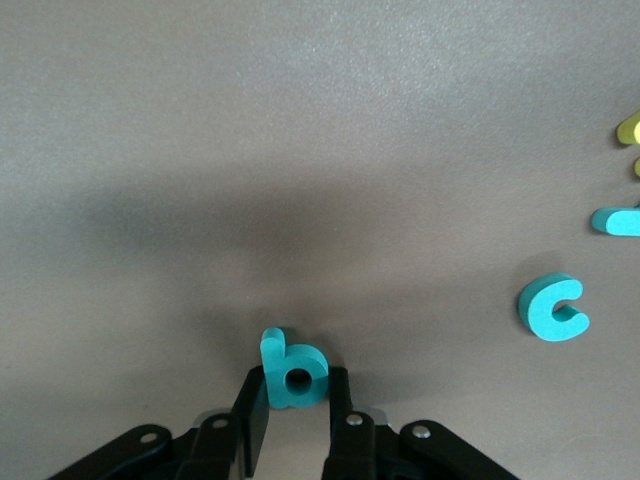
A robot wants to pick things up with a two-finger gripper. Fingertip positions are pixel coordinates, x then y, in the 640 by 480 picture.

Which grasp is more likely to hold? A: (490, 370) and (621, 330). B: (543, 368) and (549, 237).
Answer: B

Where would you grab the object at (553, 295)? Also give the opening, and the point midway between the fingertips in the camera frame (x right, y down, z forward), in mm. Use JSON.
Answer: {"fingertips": [[509, 348], [597, 257]], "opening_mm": 47, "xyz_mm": [87, 23, 146]}

